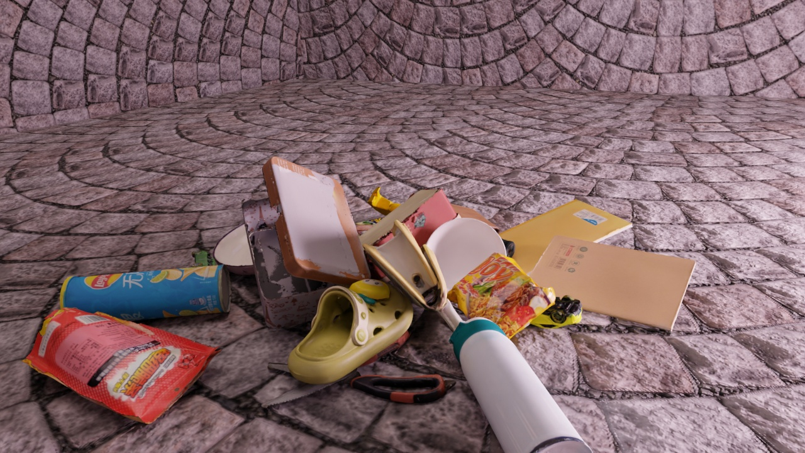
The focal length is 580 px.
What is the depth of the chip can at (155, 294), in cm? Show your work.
Edge pixels: (59, 302), (230, 288)
Real size across the view ≈ 23.9 cm
Apparent size = √((230 − 59)² + (302 − 288)²) = 172 px
Depth = focal length × real size / apparent size = 580 × 23.9 / 172 = 80.6 cm
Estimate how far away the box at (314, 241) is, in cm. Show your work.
Edge pixels: (273, 156), (309, 321)
Real size across the view ≈ 22.5 cm
Apparent size = √((309 − 273)² + (321 − 156)²) = 169 px
Depth = focal length × real size / apparent size = 580 × 22.5 / 169 = 77.2 cm
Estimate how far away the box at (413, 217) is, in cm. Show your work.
Edge pixels: (369, 266), (452, 206)
Real size across the view ≈ 15.8 cm
Apparent size = √((452 − 369)² + (266 − 206)²) = 102 px
Depth = focal length × real size / apparent size = 580 × 15.8 / 102 = 89.8 cm
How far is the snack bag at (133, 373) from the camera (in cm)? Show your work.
Edge pixels: (36, 336), (191, 385)
Real size across the view ≈ 19.0 cm
Apparent size = √((191 − 36)² + (385 − 336)²) = 163 px
Depth = focal length × real size / apparent size = 580 × 19.0 / 163 = 67.6 cm
